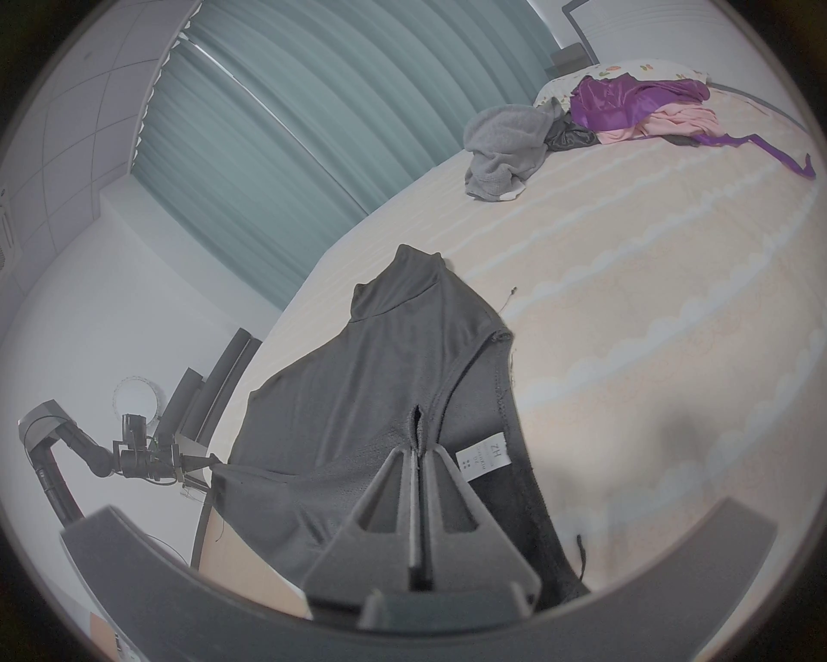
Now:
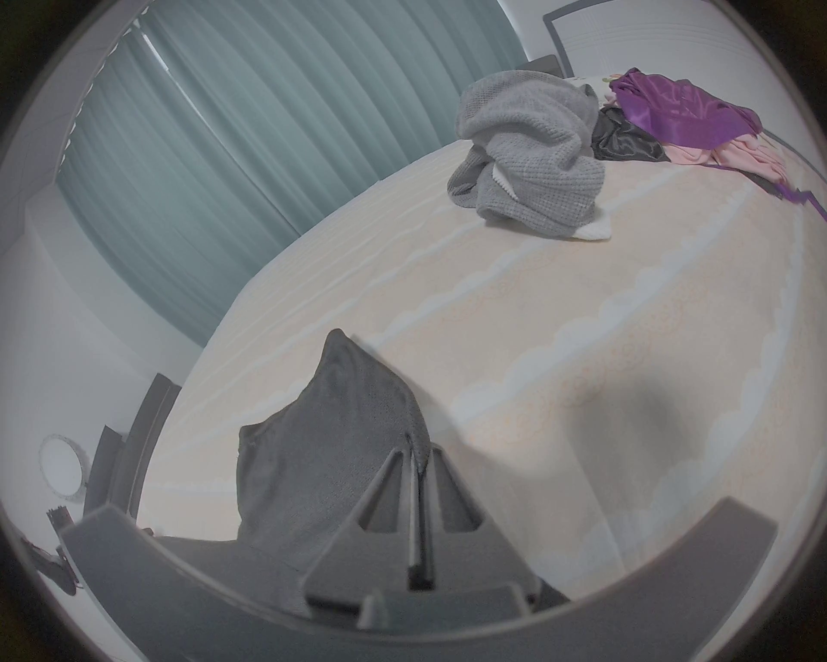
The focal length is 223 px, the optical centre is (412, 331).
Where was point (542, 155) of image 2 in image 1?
[482, 168]
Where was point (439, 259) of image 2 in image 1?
[450, 217]
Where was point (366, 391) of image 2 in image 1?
[412, 259]
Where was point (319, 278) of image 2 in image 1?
[391, 235]
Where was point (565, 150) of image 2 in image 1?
[491, 164]
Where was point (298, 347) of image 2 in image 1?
[382, 263]
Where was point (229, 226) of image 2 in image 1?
[308, 207]
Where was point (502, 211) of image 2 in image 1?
[474, 193]
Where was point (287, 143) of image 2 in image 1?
[354, 138]
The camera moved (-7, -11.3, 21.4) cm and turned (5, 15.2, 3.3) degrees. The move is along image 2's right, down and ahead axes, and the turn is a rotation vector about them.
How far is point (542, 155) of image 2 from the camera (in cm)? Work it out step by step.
In image 1: (482, 168)
Lens distortion: too large to triangulate
Estimated depth ≈ 10.5 cm
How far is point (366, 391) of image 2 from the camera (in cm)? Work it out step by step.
In image 1: (412, 259)
Lens distortion: small
Without the rotation = (412, 259) rotated by (-5, -15.2, -3.3) degrees = (348, 280)
Disparity in y = 280 - 391 = -111 px
Pixels from centre = 280 - 331 = -51 px
Depth = (focal length * move down - pixels from centre * move ahead) / disparity = (223 * (-11.3) - (-51) * 21.4) / (-111) = (-2519.9 - (-1091.4)) / (-111) = -1428.5 / (-111) = 12.9 cm
